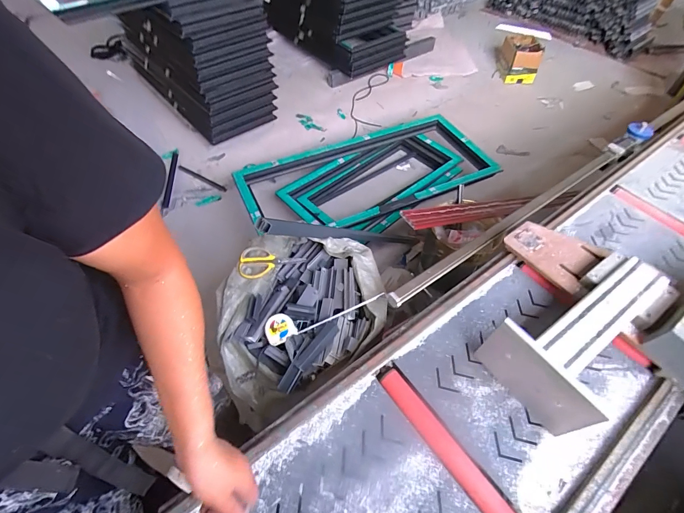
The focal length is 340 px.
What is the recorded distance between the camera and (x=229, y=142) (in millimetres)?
2197

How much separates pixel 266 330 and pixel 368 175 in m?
1.517

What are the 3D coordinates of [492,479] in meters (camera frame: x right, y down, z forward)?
(0.249, 0.369, 0.555)

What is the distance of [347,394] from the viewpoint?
631 millimetres

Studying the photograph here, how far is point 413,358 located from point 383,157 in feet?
5.385

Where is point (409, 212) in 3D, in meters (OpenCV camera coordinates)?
(0.236, -0.153, 1.174)

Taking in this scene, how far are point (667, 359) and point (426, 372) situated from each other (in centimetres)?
43.8

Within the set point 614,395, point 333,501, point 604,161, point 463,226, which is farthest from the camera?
point 463,226

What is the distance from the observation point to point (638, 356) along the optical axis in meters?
0.683

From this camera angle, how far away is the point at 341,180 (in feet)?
6.492

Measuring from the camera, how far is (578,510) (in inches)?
20.46

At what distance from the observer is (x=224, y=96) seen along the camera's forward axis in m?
2.076

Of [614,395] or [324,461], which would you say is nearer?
[324,461]

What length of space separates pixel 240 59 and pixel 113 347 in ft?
6.967

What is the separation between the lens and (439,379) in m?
0.656

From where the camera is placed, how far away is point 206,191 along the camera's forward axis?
1983 millimetres

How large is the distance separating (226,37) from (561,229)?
2.011 metres

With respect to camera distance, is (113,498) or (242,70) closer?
(113,498)

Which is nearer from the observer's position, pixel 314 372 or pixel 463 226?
pixel 314 372

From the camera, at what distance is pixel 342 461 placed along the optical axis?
0.573 metres

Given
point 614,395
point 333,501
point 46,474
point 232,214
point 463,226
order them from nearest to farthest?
point 46,474 → point 333,501 → point 614,395 → point 463,226 → point 232,214

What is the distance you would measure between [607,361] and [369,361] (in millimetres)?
481

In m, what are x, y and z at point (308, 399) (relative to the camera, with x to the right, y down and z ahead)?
(-0.062, 0.264, 0.621)
